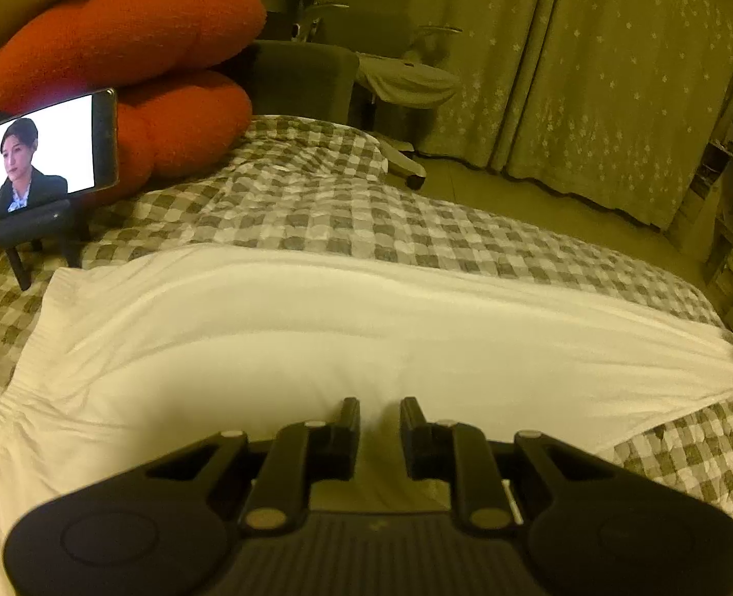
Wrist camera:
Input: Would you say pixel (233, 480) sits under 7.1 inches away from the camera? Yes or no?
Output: yes
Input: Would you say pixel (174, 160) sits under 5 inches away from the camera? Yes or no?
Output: no
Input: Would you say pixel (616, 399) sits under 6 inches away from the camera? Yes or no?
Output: no
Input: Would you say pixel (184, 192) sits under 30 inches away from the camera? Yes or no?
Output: yes
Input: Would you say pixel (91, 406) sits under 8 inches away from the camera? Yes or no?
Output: yes
